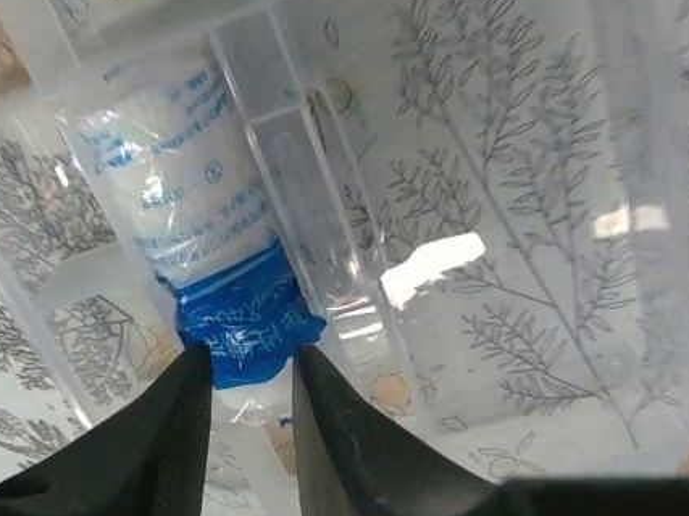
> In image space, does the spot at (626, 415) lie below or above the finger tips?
The spot at (626, 415) appears below the finger tips in the photo.
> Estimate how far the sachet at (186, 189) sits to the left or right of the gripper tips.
Just about 0.013m left.
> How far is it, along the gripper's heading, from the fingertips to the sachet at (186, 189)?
0.022m forward.
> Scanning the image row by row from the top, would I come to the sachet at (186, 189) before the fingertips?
Yes.
